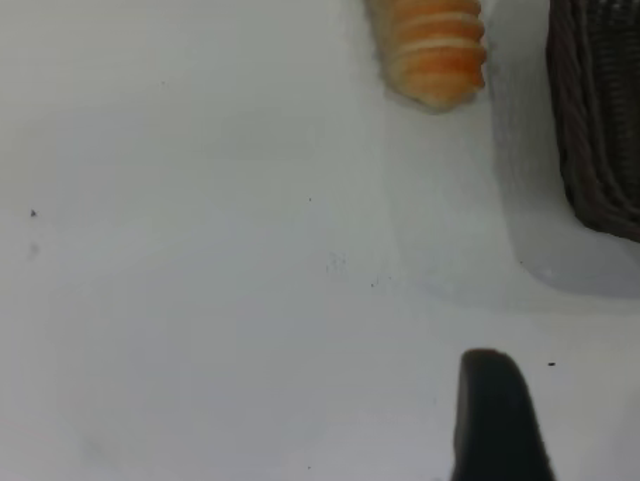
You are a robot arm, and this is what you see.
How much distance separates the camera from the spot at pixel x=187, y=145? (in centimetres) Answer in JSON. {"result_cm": 49.7}
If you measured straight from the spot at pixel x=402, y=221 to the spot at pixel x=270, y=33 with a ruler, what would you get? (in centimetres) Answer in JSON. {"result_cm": 14.3}
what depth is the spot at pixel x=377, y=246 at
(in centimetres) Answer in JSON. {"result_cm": 48.8}
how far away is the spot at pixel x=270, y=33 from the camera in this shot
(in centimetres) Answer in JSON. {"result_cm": 52.3}
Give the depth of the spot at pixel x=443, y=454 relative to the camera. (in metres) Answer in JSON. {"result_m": 0.456}
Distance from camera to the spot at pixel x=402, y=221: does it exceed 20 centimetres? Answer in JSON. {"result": true}
